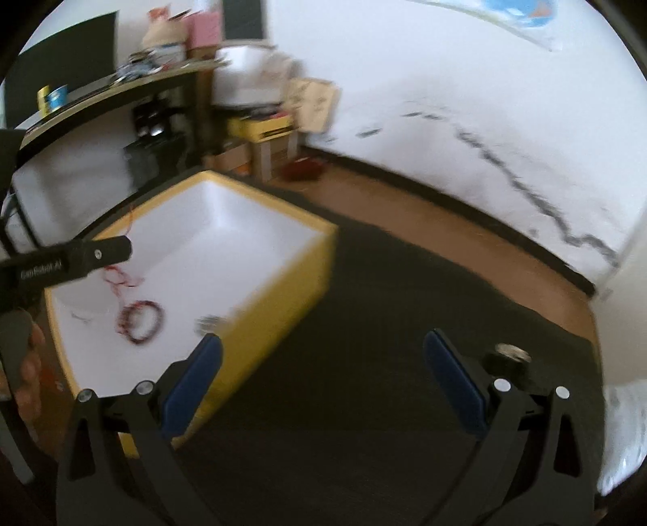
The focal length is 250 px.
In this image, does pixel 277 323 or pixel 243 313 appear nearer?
pixel 243 313

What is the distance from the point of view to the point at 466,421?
0.062 m

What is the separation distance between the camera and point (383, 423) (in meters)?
0.223

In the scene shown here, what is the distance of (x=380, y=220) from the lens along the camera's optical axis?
1.255m

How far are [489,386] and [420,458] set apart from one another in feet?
0.716

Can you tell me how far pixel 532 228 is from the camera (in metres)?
1.116

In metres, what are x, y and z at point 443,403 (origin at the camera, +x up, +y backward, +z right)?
(-0.167, -0.239, 0.142)

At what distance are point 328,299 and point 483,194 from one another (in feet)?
4.493

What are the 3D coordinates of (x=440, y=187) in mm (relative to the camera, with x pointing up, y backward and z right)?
(476, -1352, 706)

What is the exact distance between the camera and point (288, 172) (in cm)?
141.9

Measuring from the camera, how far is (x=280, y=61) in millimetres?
1034

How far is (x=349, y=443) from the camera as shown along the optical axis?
0.677 ft

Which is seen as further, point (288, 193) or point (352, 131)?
point (352, 131)

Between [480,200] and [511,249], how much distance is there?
14.56 inches

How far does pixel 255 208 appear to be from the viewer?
1.050 ft

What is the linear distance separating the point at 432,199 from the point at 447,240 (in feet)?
1.170

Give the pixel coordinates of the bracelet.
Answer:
[142, 322]

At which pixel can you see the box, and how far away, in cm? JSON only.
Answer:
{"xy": [279, 316], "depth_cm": 25.1}

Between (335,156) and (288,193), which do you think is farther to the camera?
(335,156)
